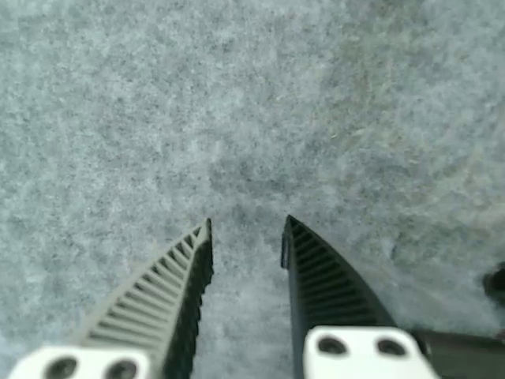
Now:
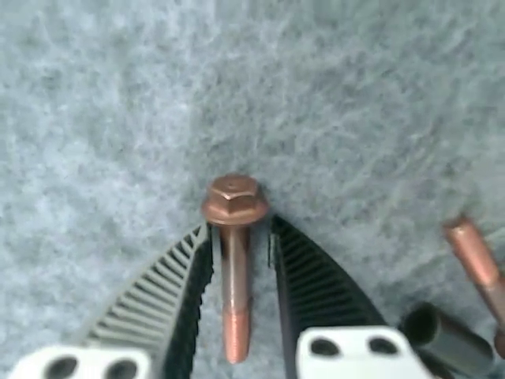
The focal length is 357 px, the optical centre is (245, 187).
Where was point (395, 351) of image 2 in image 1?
on the gripper
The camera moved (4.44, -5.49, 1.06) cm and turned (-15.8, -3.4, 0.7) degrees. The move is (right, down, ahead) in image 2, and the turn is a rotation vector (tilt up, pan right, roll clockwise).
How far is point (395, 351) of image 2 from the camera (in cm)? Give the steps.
Match in image 1: it moves with the camera, so can't triangulate
Depth by eye ≈ 7.4 cm
